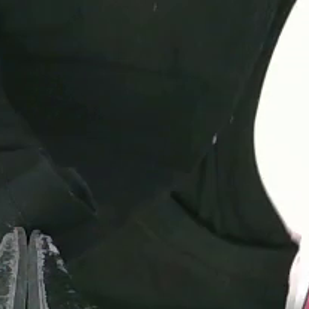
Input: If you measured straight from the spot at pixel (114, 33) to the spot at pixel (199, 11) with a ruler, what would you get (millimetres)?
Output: 42
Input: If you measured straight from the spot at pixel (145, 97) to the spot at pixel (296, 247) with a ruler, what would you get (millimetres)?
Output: 113
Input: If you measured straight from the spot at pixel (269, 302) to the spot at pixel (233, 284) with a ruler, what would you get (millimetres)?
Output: 22
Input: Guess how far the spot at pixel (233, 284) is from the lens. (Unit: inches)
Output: 12.7
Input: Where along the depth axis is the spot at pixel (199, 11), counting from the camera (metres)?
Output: 0.295
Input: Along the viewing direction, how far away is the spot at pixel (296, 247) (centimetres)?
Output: 32.5
